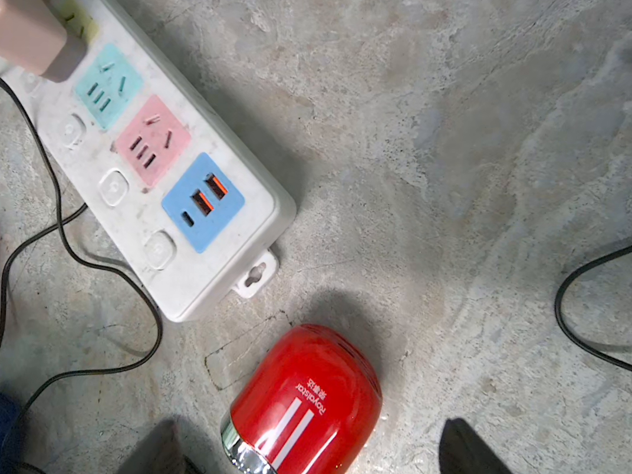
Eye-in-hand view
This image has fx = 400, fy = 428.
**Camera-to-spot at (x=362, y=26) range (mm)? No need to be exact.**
205

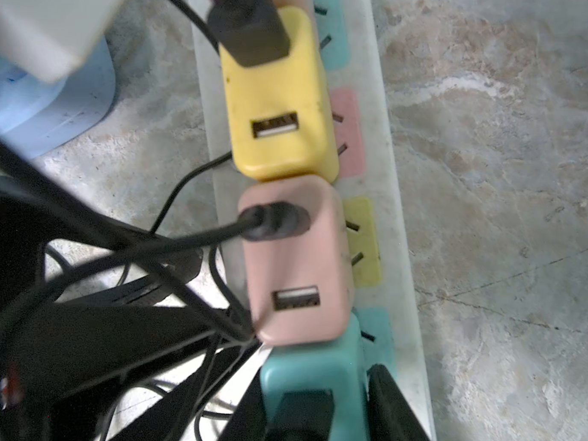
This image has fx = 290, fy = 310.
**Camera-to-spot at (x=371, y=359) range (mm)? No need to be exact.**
114

